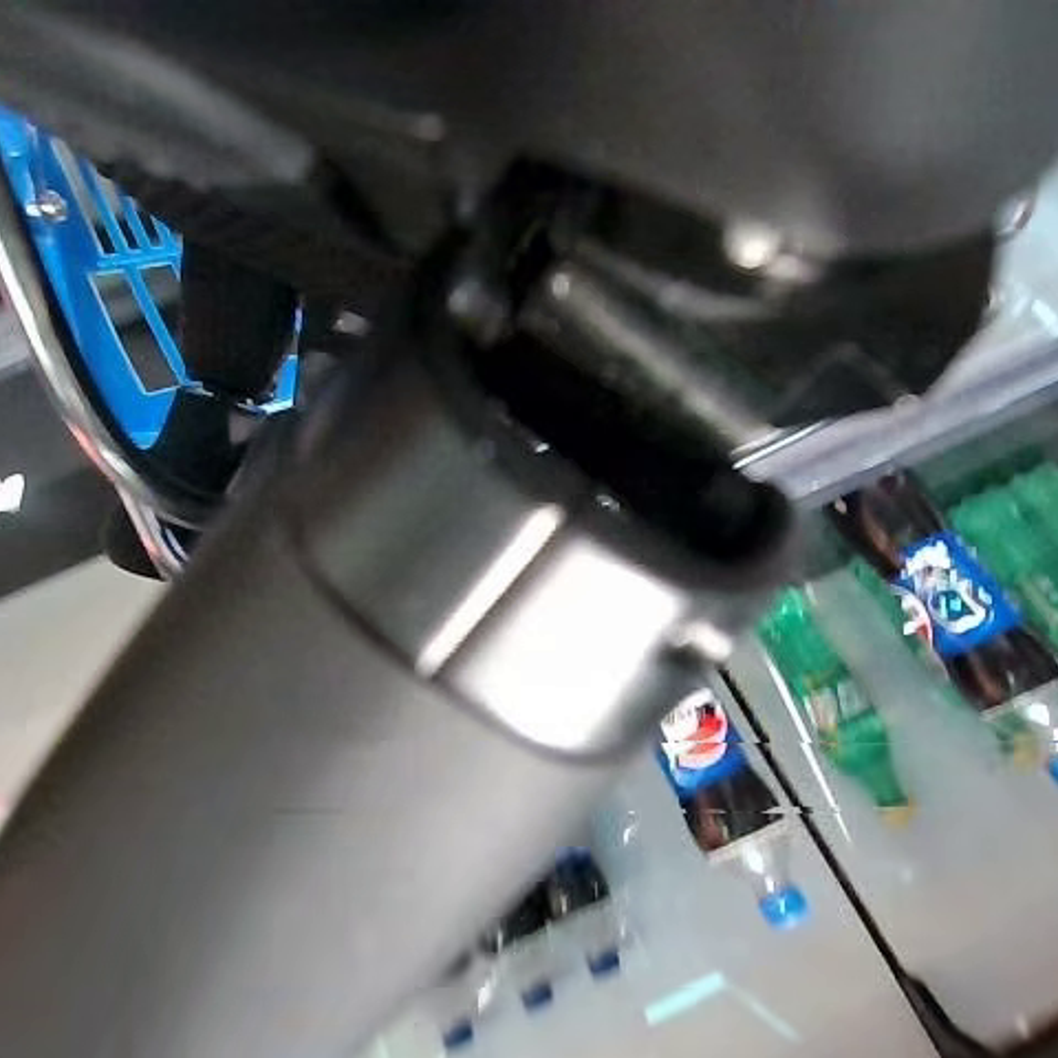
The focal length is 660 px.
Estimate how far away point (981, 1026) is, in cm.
50.9
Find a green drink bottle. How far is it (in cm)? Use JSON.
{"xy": [840, 710], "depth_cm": 61.7}
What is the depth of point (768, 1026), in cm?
54.2
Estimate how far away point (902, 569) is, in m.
0.45
